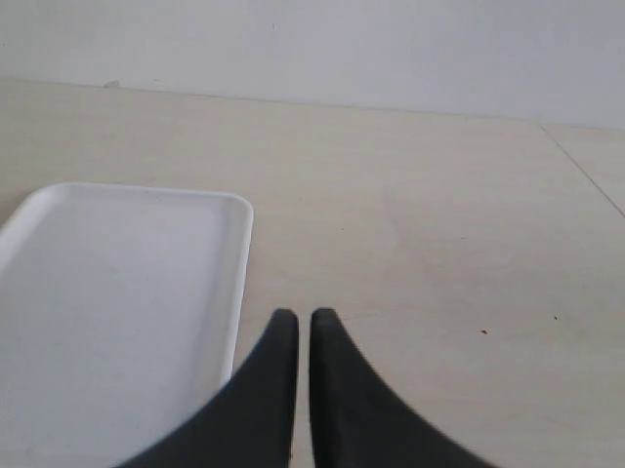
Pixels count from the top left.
1. Looking at the gripper, is the tray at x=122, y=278 off to its left or its right?
Left.
2. Give the along-axis distance from the fingertip plane to the tray.
21.2 centimetres.
